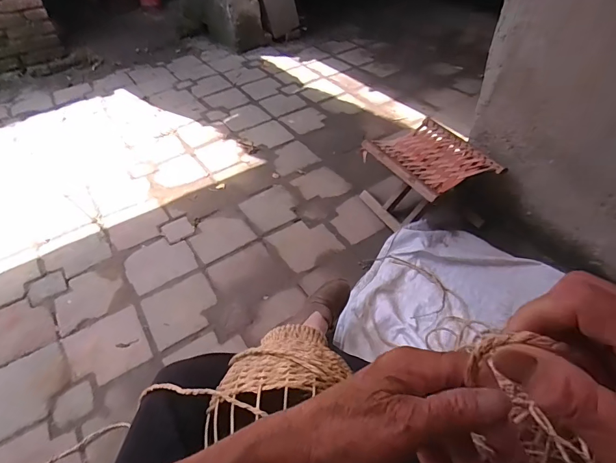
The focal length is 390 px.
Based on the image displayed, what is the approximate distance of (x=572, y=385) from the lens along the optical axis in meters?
0.16

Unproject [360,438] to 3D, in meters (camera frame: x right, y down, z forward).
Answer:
(0.026, 0.103, 0.196)

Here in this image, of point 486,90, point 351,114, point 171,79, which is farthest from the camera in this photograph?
point 171,79

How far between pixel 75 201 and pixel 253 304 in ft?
2.87

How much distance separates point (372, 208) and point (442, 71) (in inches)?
53.55

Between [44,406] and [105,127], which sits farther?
[105,127]

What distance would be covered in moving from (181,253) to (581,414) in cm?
119.9

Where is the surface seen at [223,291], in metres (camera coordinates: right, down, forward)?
(-0.240, 0.170, 1.126)

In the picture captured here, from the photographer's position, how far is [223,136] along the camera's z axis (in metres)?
1.75

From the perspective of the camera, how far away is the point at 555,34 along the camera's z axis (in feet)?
2.79

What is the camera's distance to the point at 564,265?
1112 millimetres

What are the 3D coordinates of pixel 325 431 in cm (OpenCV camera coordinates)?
(0.9, 10.2, 20.1)

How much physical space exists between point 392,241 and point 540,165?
0.44 meters

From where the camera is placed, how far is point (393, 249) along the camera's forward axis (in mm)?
1172

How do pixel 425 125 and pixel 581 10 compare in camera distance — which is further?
pixel 425 125

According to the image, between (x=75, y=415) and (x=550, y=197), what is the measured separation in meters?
1.31

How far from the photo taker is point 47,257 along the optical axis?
1278 millimetres

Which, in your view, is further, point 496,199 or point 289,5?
point 289,5

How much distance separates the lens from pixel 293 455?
0.659ft

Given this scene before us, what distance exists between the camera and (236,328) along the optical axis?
1.03m

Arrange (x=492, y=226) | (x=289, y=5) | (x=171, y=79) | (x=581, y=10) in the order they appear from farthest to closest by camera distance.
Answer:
1. (x=289, y=5)
2. (x=171, y=79)
3. (x=492, y=226)
4. (x=581, y=10)

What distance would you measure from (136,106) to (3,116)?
2.437 ft

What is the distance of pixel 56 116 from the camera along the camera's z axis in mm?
2018
